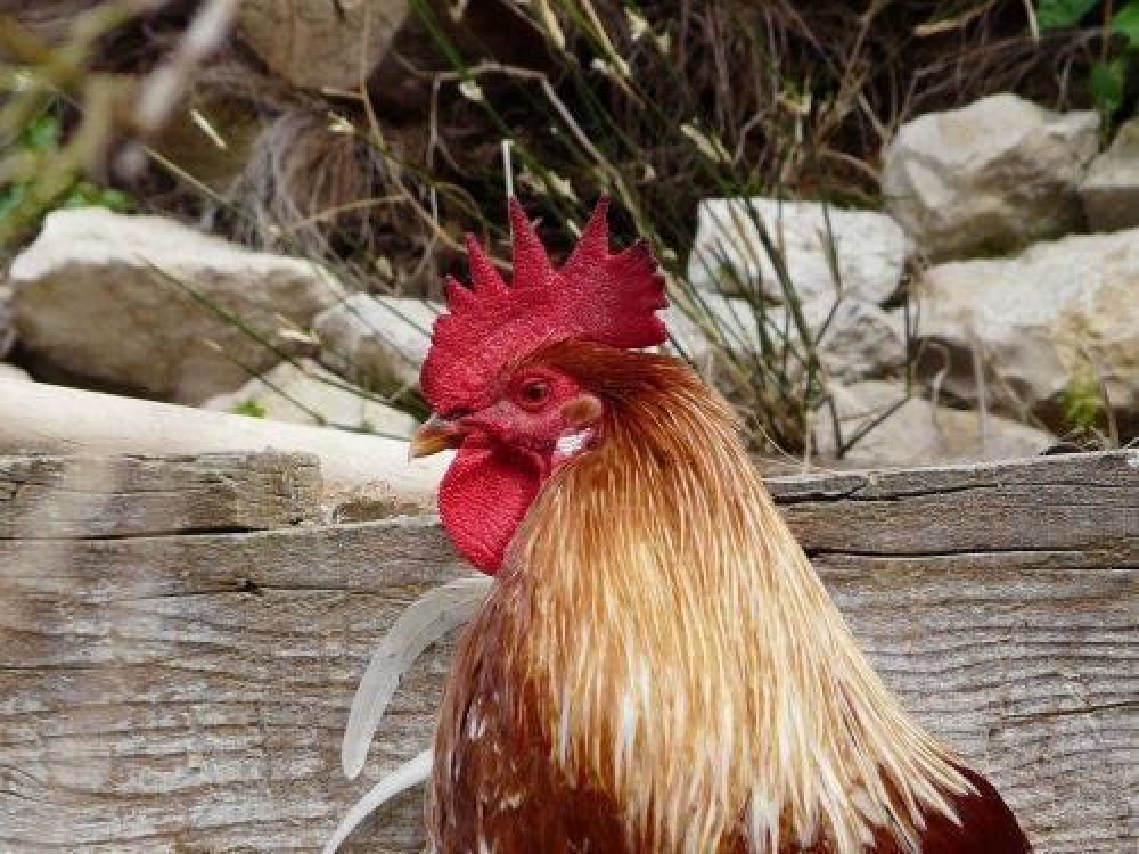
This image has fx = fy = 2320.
I'd like the real length of the white rock at [149, 306], please. [cm]
22cm.
